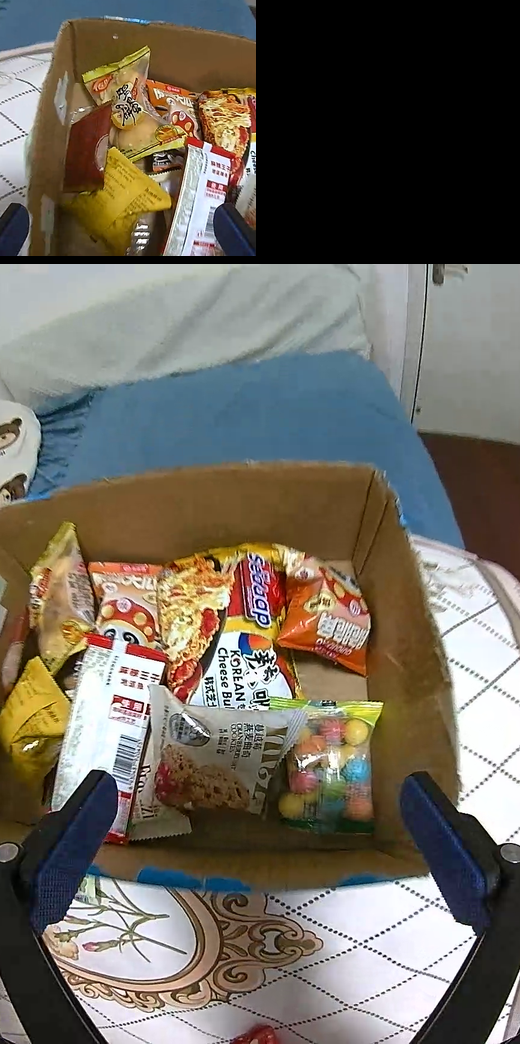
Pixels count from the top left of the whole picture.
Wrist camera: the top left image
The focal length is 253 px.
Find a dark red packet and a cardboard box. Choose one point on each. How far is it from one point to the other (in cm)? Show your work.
Dark red packet: at (85, 153), depth ≈ 25.7 cm
Cardboard box: at (204, 44), depth ≈ 26.1 cm
Gap in the image plane ≈ 17.9 cm
Depth gap = 26.1 - 25.7 = 0.4 cm
Total distance = √(gap in the image plane² + depth gap²) = √(17.9² + 0.4²) = 17.9 cm
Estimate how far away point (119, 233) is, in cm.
22.8
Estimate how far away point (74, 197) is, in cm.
25.2
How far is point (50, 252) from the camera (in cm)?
21.3
